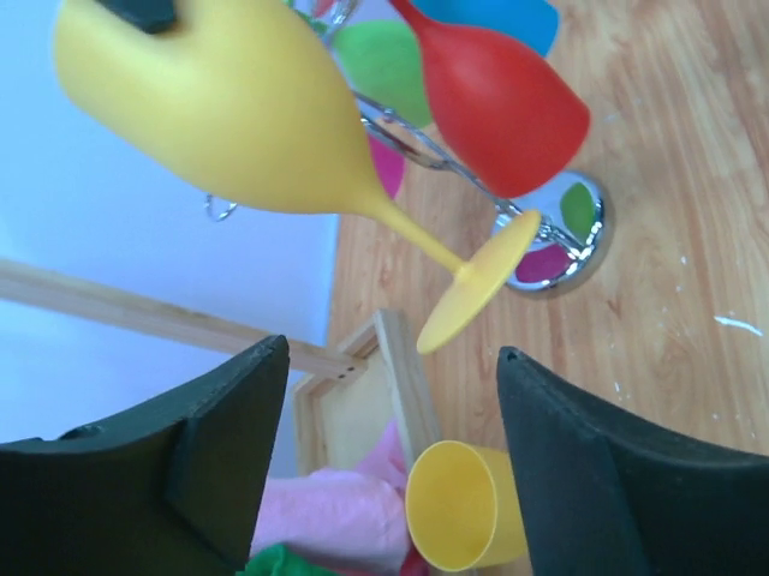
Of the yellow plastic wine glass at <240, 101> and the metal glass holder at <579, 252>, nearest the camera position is the yellow plastic wine glass.
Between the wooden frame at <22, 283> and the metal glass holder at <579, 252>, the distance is 22 inches.
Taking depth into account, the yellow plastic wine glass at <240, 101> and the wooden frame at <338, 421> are 24 inches apart.
